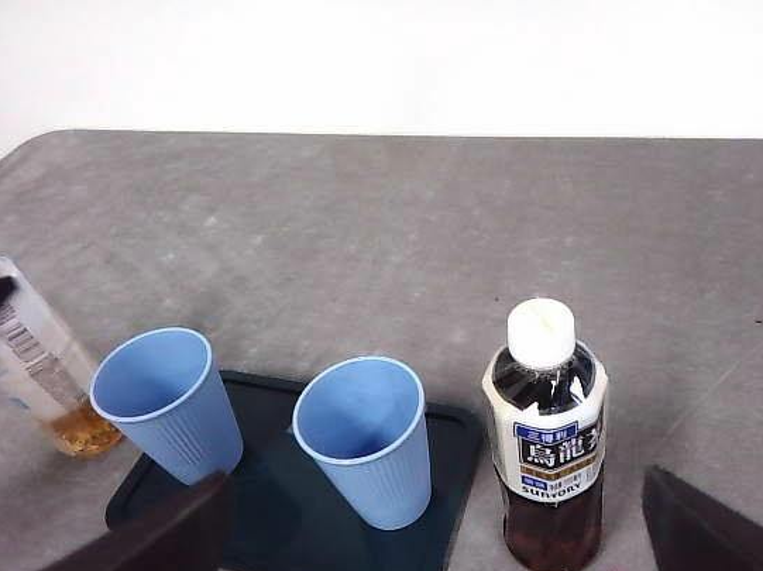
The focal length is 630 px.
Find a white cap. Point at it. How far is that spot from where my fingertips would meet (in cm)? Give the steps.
Where the fingertips would meet: pixel (442, 488), depth ≈ 12.3 cm
White cap: pixel (540, 323), depth ≈ 28.6 cm
Forward = object depth - fingertip depth = 28.6 - 12.3 = 16.3 cm
Right of the fingertips ≈ 4.6 cm
Down from the fingertips ≈ -3.5 cm
Distance = sqrt(forward^2 + right^2 + down^2) = sqrt(16.3^2 + 4.6^2 + (-3.5)^2) = 17.3 cm
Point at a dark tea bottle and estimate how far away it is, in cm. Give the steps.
Pixel: (543, 381)
Edge pixels: (491, 437), (605, 437)
Apparent size = 605 - 491 = 114 px
True size ≈ 5.8 cm
Depth = focal length * true size / apparent size = 630 * 5.8 / 114 = 32.1 cm
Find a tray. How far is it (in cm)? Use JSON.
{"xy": [295, 536], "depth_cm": 45.3}
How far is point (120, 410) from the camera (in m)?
0.444
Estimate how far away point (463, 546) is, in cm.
43.7
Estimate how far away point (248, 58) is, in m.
0.806
